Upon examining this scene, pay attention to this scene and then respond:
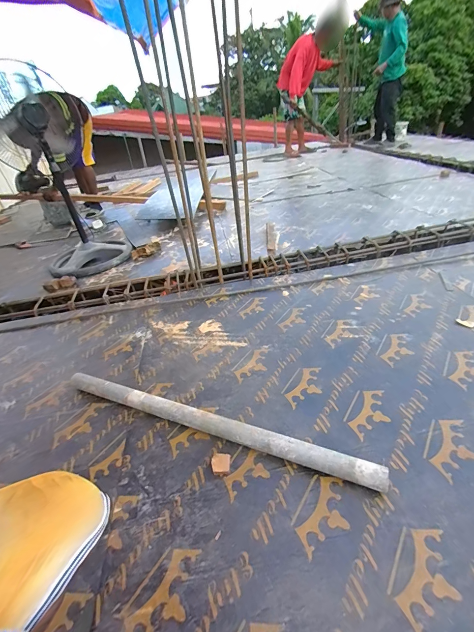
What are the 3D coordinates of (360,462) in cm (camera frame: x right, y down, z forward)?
(25.5, 30.4, 62.1)

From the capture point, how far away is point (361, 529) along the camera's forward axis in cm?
56.8

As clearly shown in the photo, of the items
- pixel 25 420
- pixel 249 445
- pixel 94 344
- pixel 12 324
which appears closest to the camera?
pixel 249 445

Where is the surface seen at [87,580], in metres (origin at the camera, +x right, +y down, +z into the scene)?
(-0.277, 0.490, 0.555)

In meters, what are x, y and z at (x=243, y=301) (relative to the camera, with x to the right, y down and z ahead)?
(0.026, -0.058, 1.246)

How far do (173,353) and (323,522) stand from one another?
656 mm

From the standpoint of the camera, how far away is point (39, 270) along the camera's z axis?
1.72 m

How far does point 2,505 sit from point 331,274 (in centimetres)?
125.5

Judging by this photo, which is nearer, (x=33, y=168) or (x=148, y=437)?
(x=148, y=437)

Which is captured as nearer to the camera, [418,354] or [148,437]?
[148,437]

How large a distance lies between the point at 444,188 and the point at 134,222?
2186 millimetres

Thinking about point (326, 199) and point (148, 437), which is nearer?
point (148, 437)

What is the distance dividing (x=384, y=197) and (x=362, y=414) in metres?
1.87

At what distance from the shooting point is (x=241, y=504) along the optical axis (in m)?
0.63

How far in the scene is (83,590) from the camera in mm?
543

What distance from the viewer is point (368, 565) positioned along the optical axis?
52.5 centimetres

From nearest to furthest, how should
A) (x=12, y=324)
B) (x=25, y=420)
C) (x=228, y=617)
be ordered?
1. (x=228, y=617)
2. (x=25, y=420)
3. (x=12, y=324)

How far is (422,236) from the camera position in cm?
150.2

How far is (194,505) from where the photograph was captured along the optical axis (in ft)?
2.09

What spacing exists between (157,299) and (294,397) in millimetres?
778

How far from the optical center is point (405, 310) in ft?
3.48

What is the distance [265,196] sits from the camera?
2.46 meters

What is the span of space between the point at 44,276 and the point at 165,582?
161.2 centimetres
